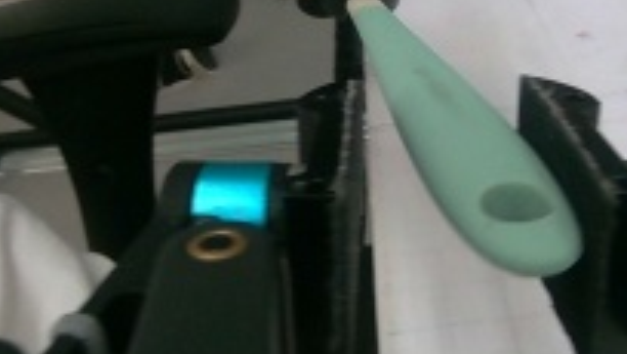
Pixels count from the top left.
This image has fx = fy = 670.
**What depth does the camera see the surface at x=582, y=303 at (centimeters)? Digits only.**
8.1

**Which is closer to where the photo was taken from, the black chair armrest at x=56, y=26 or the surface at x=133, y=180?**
black chair armrest at x=56, y=26

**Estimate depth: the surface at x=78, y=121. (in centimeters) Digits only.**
49.7

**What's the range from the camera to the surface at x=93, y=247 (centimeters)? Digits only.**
59.3

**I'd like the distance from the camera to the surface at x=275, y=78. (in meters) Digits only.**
1.778

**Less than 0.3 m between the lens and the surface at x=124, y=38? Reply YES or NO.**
NO

